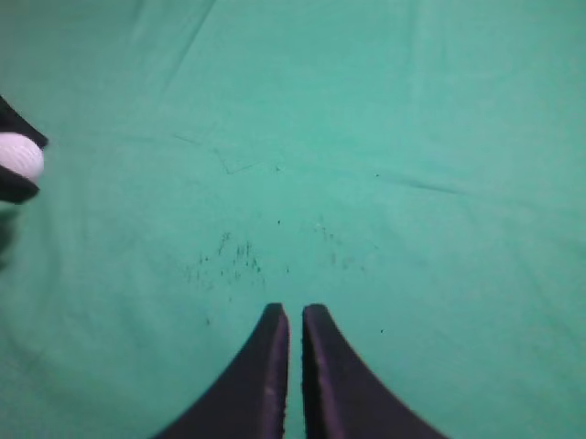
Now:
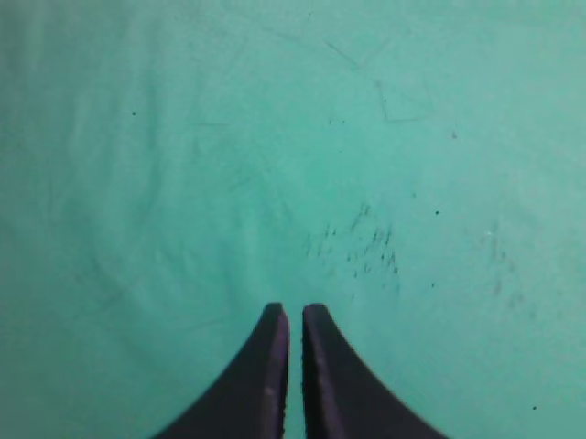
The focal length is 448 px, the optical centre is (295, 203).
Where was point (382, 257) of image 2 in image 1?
[246, 264]
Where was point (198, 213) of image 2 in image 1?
[94, 279]
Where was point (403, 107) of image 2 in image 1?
[238, 161]
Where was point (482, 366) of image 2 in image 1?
[335, 314]
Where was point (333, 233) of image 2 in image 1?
[206, 259]
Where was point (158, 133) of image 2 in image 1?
[51, 230]
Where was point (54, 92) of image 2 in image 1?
out of view
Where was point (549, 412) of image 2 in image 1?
[389, 329]
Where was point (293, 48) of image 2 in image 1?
[149, 144]
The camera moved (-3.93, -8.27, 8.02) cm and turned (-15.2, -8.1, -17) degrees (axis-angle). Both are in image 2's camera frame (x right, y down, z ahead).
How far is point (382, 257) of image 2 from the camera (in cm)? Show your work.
Same point in image 1: (246, 264)
Lens distortion: small
Without the rotation = (246, 264) rotated by (15.2, 8.1, 17) degrees = (311, 138)
Shift in y = 138 - 257 = -119 px
Pixels from centre = 138 - 203 = -65 px
Depth = (focal length * move down - pixels from centre * move ahead) / shift = (448 * (-8.27) - (-65) * 8.02) / (-119) = (-3704.96 - (-521.3)) / (-119) = -3183.66 / (-119) = 26.8 cm
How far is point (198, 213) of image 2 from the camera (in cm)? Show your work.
Same point in image 1: (94, 279)
Lens distortion: small
Without the rotation = (94, 279) rotated by (15.2, 8.1, 17) degrees = (169, 110)
Shift in y = 110 - 213 = -103 px
Pixels from centre = 110 - 203 = -93 px
Depth = (focal length * move down - pixels from centre * move ahead) / shift = (448 * (-8.27) - (-93) * 8.02) / (-103) = (-3704.96 - (-745.86)) / (-103) = -2959.1 / (-103) = 28.7 cm
